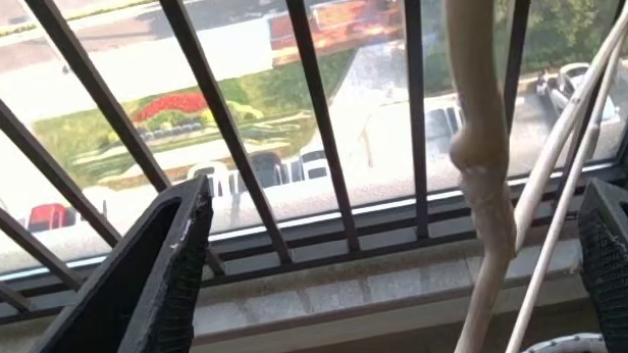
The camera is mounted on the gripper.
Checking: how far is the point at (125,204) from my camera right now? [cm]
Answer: Roughly 94.4 cm from the viewpoint.
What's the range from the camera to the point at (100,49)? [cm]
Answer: Roughly 70.4 cm.
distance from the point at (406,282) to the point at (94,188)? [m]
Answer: roughly 0.501 m
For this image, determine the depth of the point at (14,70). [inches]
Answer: I'd say 28.4 in.
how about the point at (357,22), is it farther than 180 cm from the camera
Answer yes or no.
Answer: no
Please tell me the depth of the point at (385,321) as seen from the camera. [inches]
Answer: 45.2 in from the camera.
